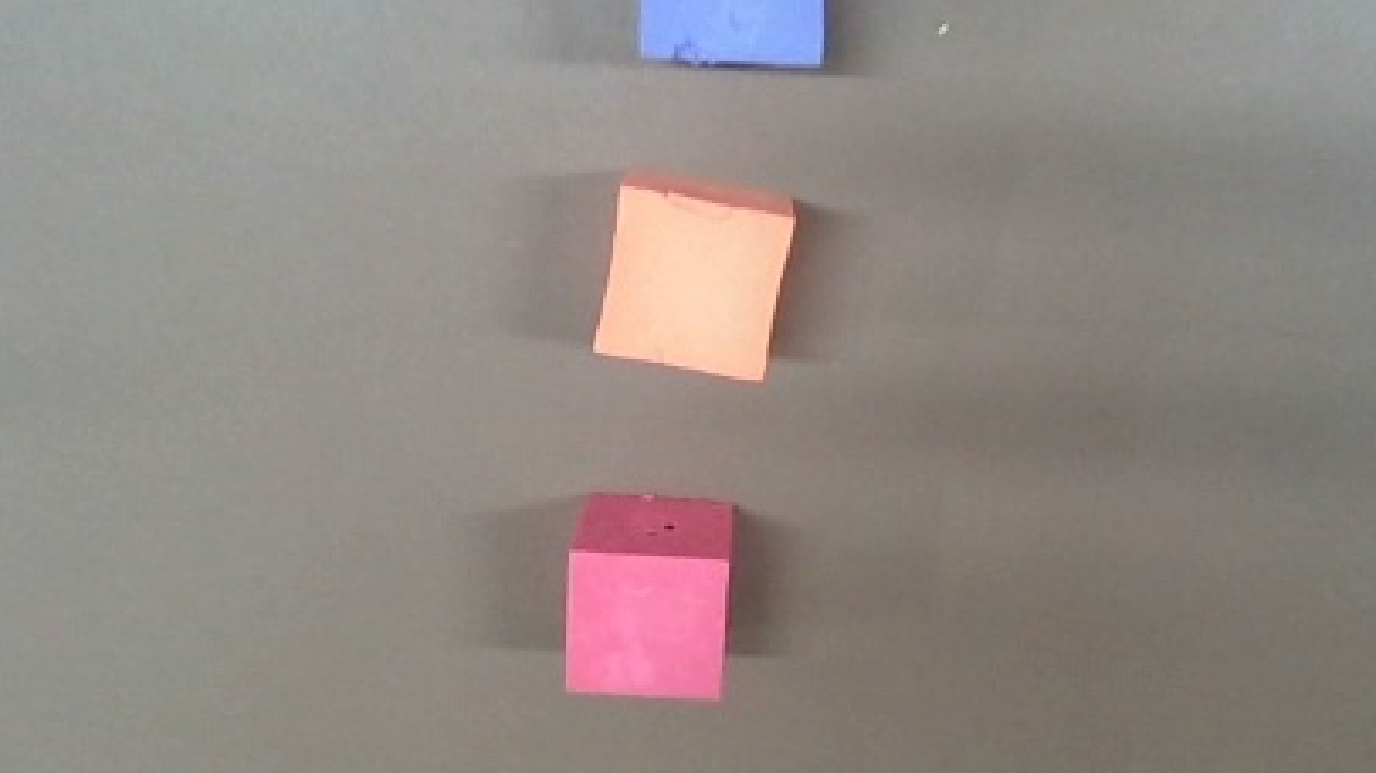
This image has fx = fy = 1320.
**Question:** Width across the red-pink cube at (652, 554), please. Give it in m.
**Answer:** Around 0.060 meters, I'd say.

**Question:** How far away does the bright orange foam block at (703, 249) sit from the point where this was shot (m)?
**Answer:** About 0.460 meters.

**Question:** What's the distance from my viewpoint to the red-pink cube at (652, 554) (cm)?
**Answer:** That's 49.2 centimeters.

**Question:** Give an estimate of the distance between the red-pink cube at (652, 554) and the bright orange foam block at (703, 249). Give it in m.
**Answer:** Roughly 0.117 meters.

